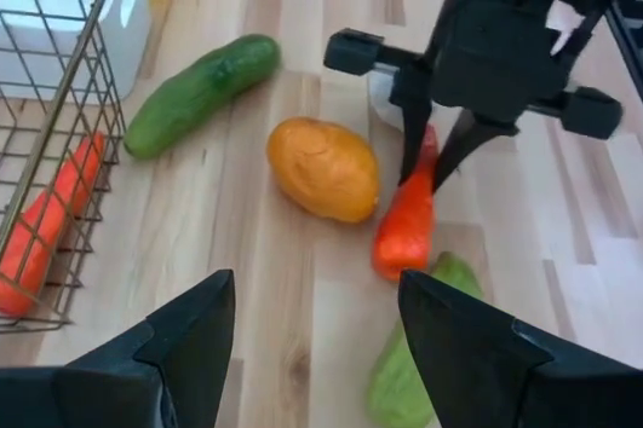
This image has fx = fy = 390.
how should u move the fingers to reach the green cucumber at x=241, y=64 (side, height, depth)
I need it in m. left: 0.044, up: 0.067 and forward: 0.253
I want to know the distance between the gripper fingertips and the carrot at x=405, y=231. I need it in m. 0.171
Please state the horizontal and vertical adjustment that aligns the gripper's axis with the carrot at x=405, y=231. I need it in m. right: 0.073 and down: 0.041
